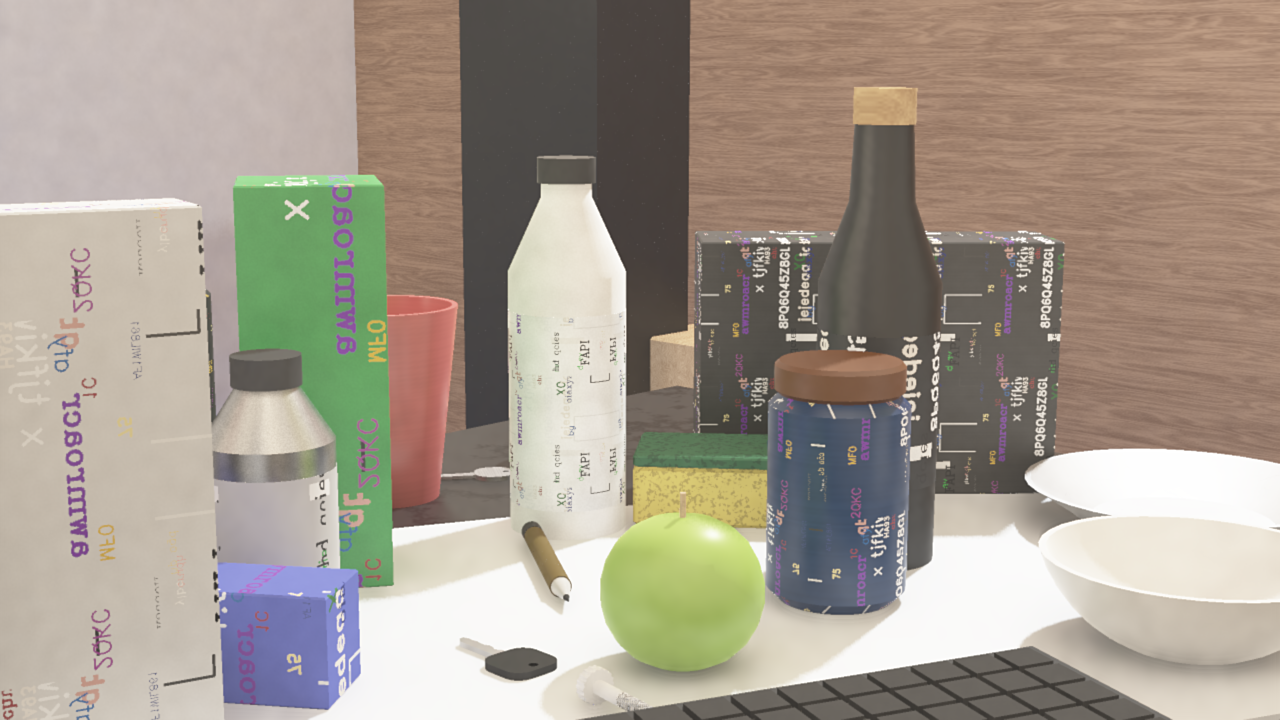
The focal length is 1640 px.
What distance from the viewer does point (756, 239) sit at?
924 mm

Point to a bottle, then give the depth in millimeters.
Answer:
(274,467), 675 millimeters

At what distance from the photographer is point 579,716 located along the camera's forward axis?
2.022 feet

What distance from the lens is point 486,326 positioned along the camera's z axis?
2620 mm

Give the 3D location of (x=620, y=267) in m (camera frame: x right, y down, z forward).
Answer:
(-0.010, -0.048, 0.844)

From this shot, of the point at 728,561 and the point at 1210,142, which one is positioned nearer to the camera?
the point at 728,561

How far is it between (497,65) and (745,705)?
2.043 metres

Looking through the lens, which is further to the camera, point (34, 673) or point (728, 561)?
point (728, 561)

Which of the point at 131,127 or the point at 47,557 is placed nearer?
the point at 47,557

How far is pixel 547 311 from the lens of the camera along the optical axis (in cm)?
82.6

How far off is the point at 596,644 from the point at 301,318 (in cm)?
19.9

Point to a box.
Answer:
(336, 326)

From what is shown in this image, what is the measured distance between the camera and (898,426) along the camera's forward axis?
0.721 meters

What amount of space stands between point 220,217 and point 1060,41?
7.304ft

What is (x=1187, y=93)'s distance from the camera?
10.136 feet

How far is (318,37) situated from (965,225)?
198.1 cm

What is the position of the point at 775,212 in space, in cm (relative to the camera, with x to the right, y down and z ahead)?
(30.9, -33.6, 373.7)

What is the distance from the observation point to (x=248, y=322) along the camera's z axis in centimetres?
73.5

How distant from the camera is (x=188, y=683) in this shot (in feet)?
1.900
